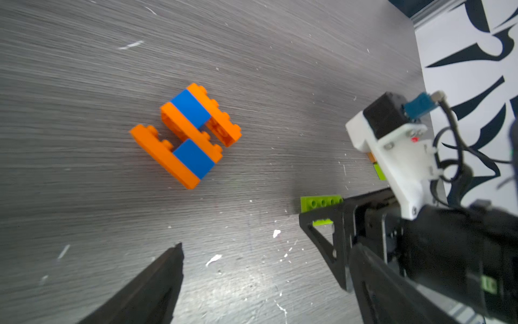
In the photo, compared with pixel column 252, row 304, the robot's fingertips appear higher.
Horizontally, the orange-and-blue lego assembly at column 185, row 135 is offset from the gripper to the left.
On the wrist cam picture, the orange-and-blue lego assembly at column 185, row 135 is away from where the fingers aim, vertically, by 3.1cm up.
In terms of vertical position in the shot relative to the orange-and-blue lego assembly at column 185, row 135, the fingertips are further down.
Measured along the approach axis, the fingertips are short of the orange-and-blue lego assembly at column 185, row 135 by 9.1cm.
